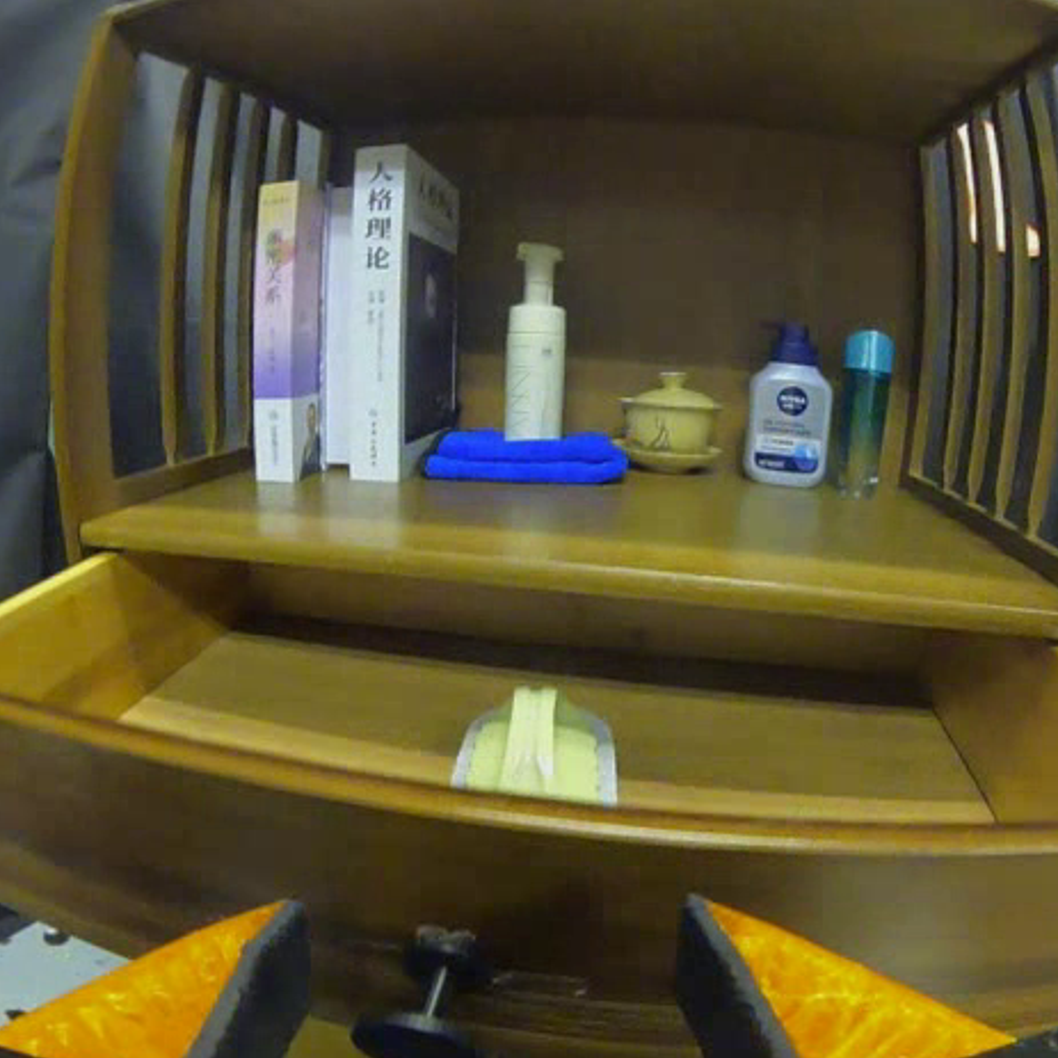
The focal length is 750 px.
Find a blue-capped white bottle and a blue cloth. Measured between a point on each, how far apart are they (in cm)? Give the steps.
Blue-capped white bottle: pixel (782, 458), depth ≈ 51.4 cm
Blue cloth: pixel (478, 458), depth ≈ 48.3 cm
Gap in the image plane ≈ 22.1 cm
Depth gap = 51.4 - 48.3 = 3.1 cm
Distance = sqrt(gap in the image plane^2 + depth gap^2) = sqrt(22.1^2 + 3.1^2) = 22.3 cm
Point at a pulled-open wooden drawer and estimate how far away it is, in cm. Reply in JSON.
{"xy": [193, 766], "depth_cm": 15.6}
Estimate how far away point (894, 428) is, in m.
0.556
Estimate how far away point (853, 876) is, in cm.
13.5
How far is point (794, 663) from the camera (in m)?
0.450
